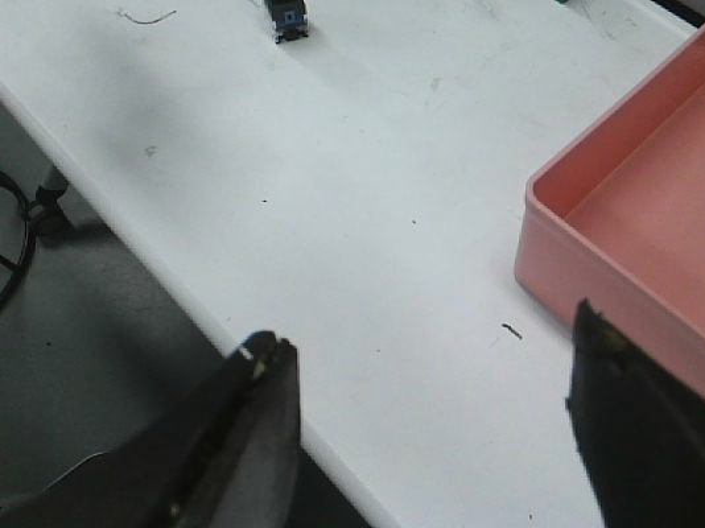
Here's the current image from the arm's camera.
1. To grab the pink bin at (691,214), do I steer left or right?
right
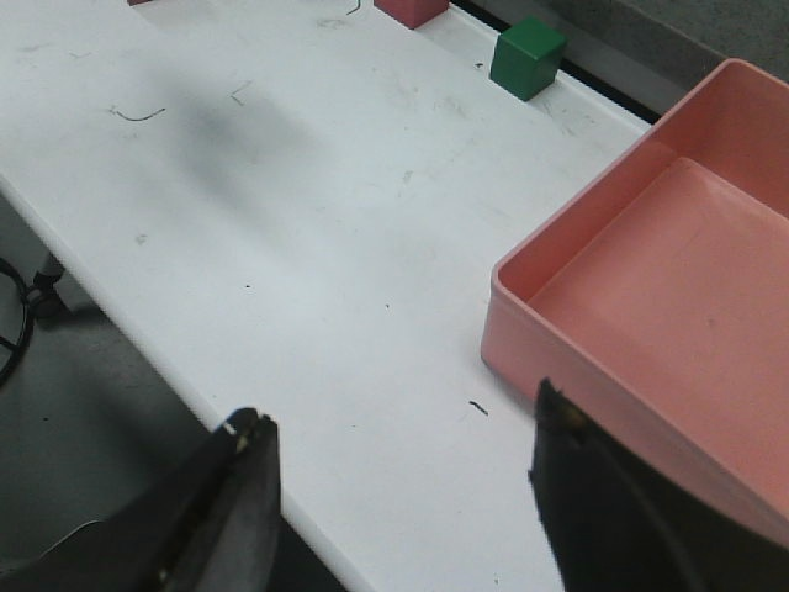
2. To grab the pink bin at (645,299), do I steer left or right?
right
